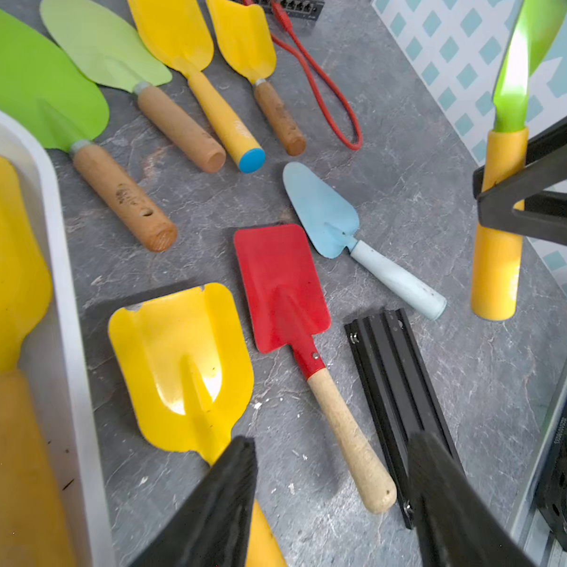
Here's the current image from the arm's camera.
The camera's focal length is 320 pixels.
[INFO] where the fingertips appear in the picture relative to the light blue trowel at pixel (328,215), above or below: below
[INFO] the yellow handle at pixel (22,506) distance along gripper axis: 1.6 centimeters
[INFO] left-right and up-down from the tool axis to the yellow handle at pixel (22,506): 12.9 centimeters left and 5.4 centimeters down
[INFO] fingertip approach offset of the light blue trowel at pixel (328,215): 24.1 centimeters
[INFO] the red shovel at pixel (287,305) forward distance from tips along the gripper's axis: 15.2 centimeters
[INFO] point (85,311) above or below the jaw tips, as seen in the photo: above
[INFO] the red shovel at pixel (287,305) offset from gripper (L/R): 3.2 centimeters left
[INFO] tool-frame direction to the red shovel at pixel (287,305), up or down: down
